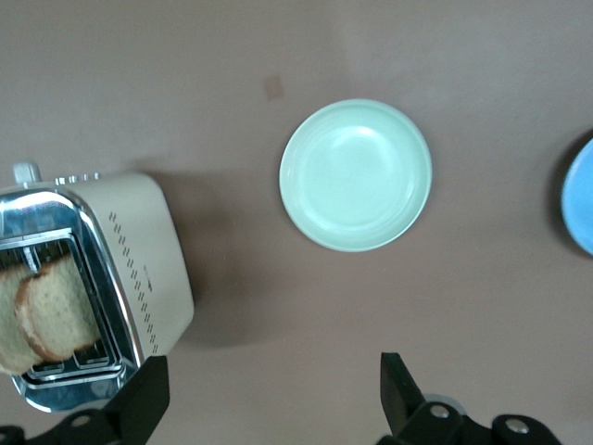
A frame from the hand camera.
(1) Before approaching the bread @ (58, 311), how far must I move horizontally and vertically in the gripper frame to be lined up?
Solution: 9.1 inches to the left and 1.5 inches down
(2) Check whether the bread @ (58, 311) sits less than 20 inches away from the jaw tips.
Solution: yes
